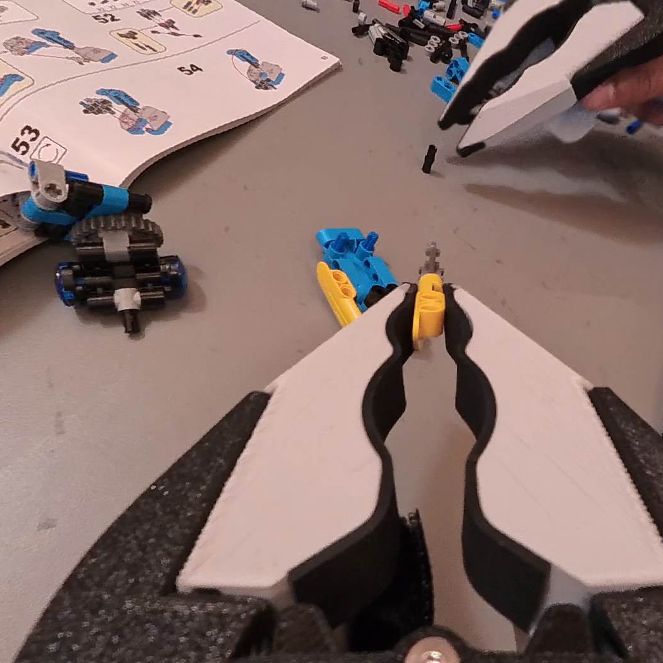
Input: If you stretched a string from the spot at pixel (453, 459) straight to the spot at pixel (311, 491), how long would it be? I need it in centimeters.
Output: Approximately 13.0 centimeters.
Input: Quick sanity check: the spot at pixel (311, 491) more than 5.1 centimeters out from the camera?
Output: yes
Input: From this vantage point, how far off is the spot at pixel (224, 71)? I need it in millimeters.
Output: 301 millimeters.
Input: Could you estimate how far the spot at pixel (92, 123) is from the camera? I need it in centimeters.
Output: The camera is 24.6 centimeters from the spot at pixel (92, 123).
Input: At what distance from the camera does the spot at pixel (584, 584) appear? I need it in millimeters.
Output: I'd estimate 57 millimeters.
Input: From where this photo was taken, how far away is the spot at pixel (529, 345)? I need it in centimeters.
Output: I'd say 10.1 centimeters.
